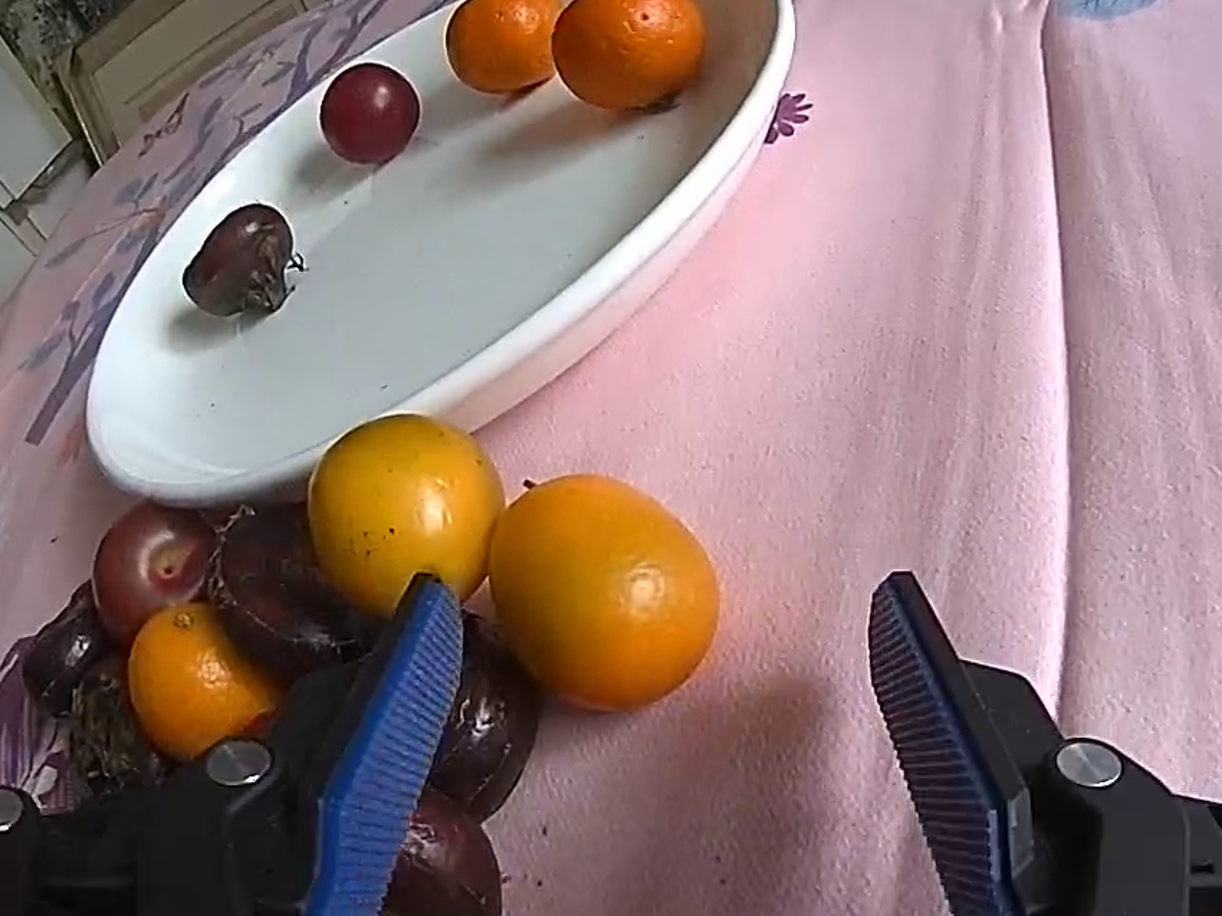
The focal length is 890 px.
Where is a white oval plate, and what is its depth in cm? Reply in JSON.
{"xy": [459, 273], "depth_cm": 25.1}
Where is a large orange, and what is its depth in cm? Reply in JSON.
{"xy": [603, 591], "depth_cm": 13.1}
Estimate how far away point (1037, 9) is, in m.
0.232
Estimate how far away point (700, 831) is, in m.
0.125
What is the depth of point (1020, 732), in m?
0.081
